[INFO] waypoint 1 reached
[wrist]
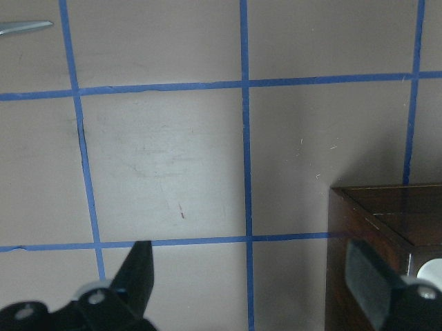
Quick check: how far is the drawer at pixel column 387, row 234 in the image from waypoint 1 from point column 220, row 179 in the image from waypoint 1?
~9.0 inches
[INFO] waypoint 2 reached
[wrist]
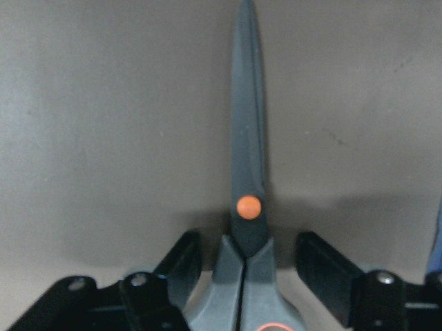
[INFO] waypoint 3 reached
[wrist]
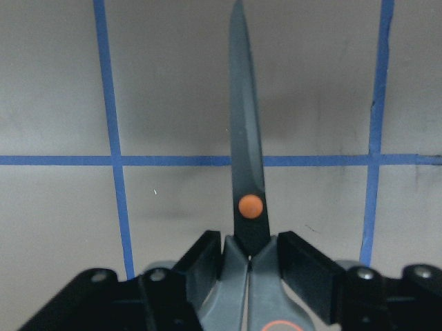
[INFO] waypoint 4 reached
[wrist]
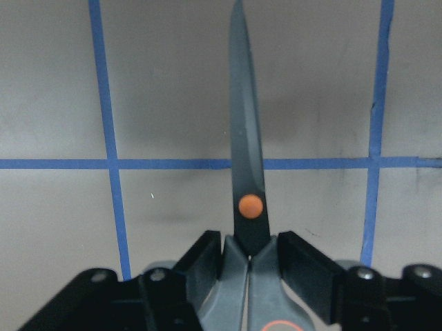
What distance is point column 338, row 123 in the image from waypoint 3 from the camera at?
~10.9 inches
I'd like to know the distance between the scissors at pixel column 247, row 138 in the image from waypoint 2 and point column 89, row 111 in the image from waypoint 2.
~2.7 inches
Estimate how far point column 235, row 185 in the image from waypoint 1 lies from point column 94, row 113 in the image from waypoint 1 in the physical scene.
~9.0 inches
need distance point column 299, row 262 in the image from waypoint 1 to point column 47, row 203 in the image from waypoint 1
~15.4 inches
